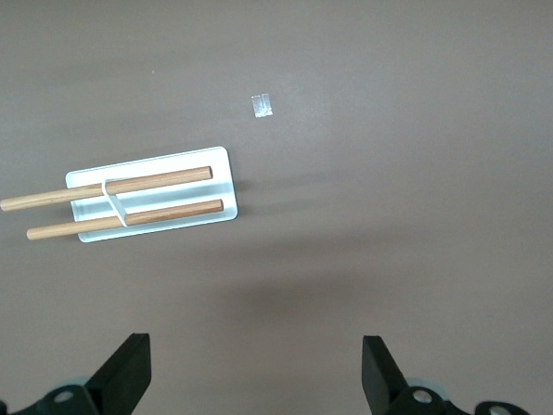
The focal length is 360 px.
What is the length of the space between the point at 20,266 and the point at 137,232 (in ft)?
0.634

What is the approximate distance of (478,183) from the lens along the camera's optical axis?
509mm

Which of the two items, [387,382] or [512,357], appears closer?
[387,382]

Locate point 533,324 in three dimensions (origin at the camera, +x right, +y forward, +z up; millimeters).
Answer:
(383, 527, -174)

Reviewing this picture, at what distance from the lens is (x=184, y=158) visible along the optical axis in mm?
517

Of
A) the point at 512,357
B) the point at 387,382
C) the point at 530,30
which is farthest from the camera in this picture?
the point at 512,357

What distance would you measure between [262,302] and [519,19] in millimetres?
536

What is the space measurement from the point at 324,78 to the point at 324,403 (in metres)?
0.486

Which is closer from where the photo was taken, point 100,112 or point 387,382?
point 387,382

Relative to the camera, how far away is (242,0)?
496 millimetres

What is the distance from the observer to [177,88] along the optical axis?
0.511 m

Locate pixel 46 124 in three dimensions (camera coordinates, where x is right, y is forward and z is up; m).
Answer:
(-0.336, 0.524, 0.121)

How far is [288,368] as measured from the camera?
548mm

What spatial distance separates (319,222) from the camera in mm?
524

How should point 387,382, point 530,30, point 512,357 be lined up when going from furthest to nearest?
point 512,357, point 530,30, point 387,382

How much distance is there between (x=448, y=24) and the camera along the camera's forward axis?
1.604 ft

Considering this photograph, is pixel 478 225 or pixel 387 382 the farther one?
pixel 478 225

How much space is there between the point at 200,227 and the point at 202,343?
0.588 feet

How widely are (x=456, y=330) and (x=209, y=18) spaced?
57.9cm

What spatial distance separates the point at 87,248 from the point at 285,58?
1.323ft

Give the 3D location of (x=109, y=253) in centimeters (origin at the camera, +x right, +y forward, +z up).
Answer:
(-25.1, 54.0, -7.0)

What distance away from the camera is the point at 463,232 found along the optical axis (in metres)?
0.517

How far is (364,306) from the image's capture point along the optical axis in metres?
0.534
